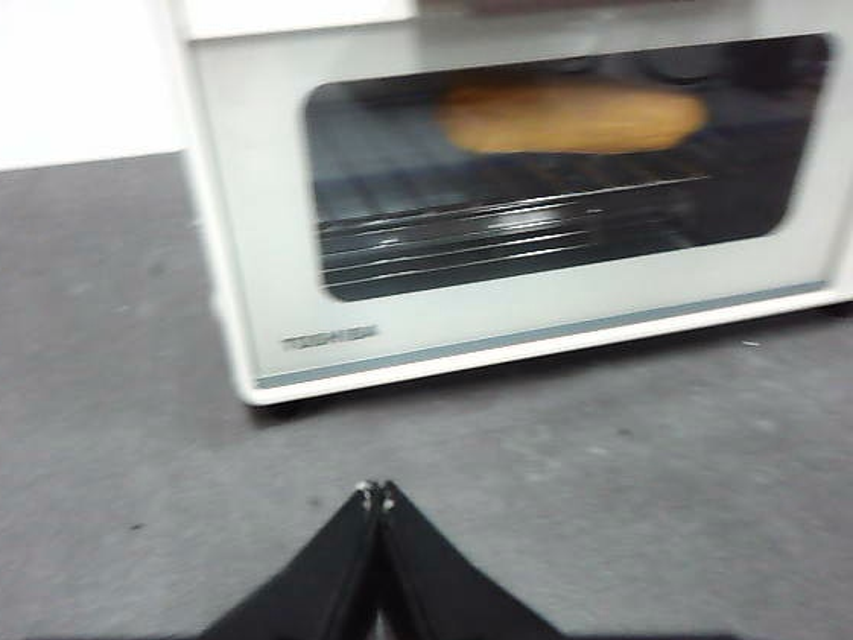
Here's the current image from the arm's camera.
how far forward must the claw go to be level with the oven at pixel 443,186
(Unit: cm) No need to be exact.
~17 centimeters.

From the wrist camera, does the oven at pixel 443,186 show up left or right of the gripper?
Right.

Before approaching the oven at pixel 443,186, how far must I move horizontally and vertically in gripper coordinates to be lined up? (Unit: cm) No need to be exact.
2 centimeters right, 4 centimeters up.

